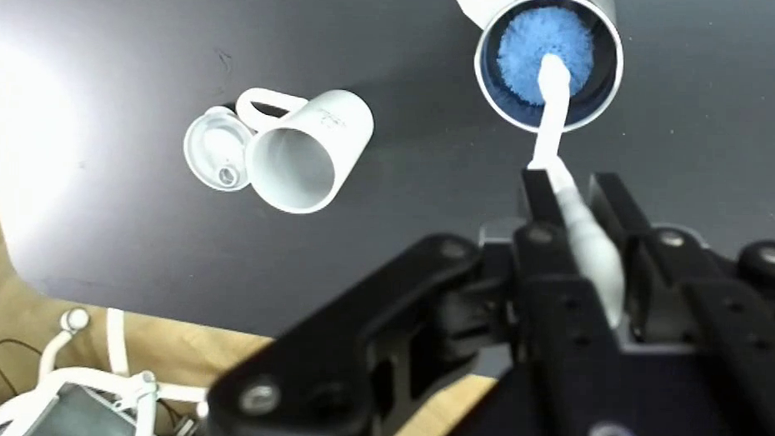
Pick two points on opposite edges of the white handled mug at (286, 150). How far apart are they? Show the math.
Actual size ≈ 10.3 cm
Endpoints: (245, 149), (361, 152)
Apparent size = √((361 − 245)² + (152 − 149)²) = 116 px
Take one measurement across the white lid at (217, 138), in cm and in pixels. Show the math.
Actual size ≈ 9.2 cm
Endpoints: (213, 187), (220, 107)
Apparent size = √((220 − 213)² + (187 − 107)²) = 80 px
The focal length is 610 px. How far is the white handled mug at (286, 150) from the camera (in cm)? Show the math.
Distance = focal length × actual size ÷ apparent size = 610 × 10.3 ÷ 116 = 54.2 cm
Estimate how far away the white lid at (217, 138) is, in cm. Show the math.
Distance = focal length × actual size ÷ apparent size = 610 × 9.2 ÷ 80 = 70.2 cm
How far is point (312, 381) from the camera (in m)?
0.086
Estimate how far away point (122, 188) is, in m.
0.722
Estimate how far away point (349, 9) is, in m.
0.595
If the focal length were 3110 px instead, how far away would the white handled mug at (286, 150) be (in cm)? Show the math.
Distance = focal length × actual size ÷ apparent size = 3110 × 10.3 ÷ 116 = 276.1 cm
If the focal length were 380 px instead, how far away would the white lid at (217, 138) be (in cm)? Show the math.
Distance = focal length × actual size ÷ apparent size = 380 × 9.2 ÷ 80 = 43.7 cm
